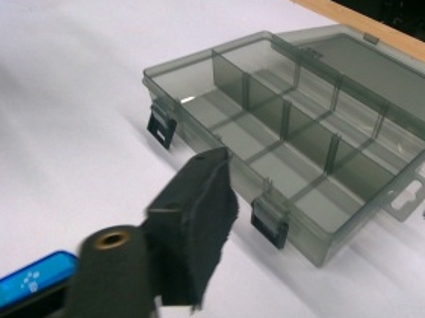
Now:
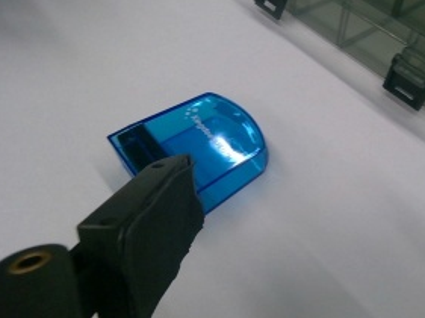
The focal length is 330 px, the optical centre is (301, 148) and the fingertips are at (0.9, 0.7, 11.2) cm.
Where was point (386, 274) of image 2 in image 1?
out of view
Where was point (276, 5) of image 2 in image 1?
[164, 136]
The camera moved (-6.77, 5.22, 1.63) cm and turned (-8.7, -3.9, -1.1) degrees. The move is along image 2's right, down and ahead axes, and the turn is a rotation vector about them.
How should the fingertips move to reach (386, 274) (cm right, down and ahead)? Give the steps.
Match in image 1: out of view, so can't triangulate
Depth by eye ≈ 14.1 cm
Right of the camera = (x − centre x) × depth ÷ focal length = (386 − 301) × 14.1 ÷ 330 = 3.6 cm
Down from the camera = (y − centre y) × depth ÷ focal length = (274 − 148) × 14.1 ÷ 330 = 5.4 cm
From the fingertips = (right, down, depth) − fingertips = (3.6, 5.4, 14.1) − (0.9, 0.7, 11.2) = (2.7, 4.7, 2.9) cm
Between the fingers? no
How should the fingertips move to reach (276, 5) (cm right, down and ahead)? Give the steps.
Match in image 1: (164, 136)
Lens distortion: small
Corrected for the turn = (164, 136) rotated by (8.7, 3.9, 1.1) degrees = (188, 84)
Parallax in x = 188 − 276 = -88 px
Pixels from centre = 188 − 301 = -113 px
Depth = (focal length × move right − pixels from centre × move ahead) ÷ parallax = (330 × (-6.77) − (-113) × 1.63) ÷ (-88) = (-2234.1 − (-184.19)) ÷ (-88) = -2049.91 ÷ (-88) = 23.3 cm
Right of the camera = (x − centre x) × depth ÷ focal length = (276 − 301) × 23.3 ÷ 330 = -1.8 cm
Down from the camera = (y − centre y) × depth ÷ focal length = (5 − 148) × 23.3 ÷ 330 = -10.1 cm
From the fingertips = (right, down, depth) − fingertips = (-1.8, -10.1, 23.3) − (0.9, 0.7, 11.2) = (-2.7, -10.8, 12.1) cm
Between the fingers? no
